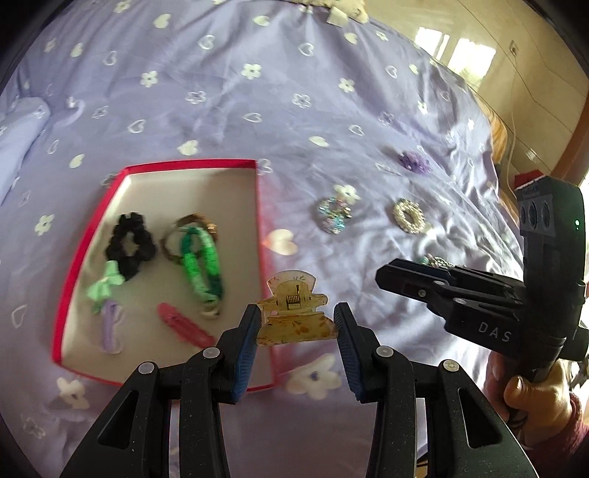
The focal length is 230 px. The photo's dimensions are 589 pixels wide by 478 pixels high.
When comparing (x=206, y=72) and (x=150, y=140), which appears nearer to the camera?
(x=150, y=140)

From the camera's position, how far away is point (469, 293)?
0.353ft

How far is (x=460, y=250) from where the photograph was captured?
32.0cm

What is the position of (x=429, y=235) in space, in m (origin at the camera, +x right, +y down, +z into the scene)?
(0.213, -0.028, 0.325)

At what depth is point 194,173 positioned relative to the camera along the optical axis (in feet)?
0.969

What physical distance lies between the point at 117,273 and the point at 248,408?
0.174 metres

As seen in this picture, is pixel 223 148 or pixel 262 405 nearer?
pixel 262 405

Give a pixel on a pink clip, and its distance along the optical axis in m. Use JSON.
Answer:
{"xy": [184, 325], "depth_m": 0.164}

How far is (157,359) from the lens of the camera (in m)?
0.149

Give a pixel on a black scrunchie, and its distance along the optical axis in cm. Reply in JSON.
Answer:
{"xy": [131, 245], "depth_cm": 20.7}

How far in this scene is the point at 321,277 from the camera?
23.3 centimetres

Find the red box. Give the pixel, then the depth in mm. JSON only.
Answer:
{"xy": [236, 239], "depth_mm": 245}

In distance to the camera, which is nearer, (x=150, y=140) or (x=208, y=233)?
(x=208, y=233)

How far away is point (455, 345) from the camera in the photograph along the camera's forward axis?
192 mm

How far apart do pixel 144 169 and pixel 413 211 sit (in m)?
0.436

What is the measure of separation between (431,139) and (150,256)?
0.760 metres

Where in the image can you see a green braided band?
[201, 263]

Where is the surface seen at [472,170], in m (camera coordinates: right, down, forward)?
(0.618, -0.291, 0.593)

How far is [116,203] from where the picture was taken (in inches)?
9.43

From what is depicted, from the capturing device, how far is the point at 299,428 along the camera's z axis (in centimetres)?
13.0

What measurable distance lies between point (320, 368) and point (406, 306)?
12.0 cm

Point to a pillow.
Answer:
(18, 129)
